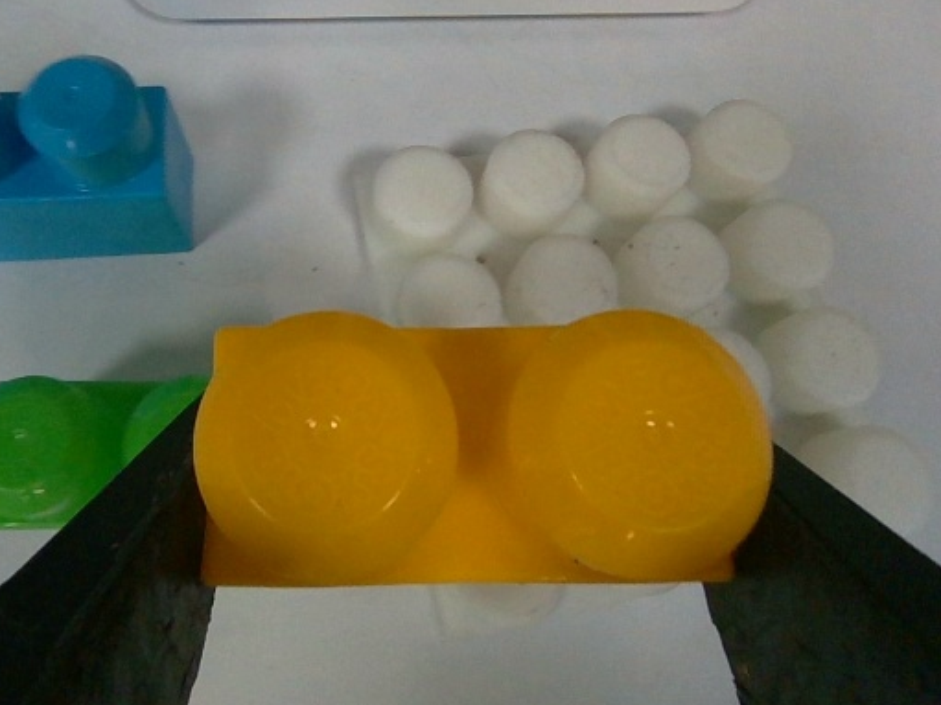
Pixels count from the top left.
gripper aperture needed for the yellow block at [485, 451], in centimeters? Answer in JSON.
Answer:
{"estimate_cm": 2.9}
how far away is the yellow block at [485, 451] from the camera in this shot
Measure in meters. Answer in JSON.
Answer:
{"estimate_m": 0.084}
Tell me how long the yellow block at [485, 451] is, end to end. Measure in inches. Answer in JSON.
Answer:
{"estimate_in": 2.3}
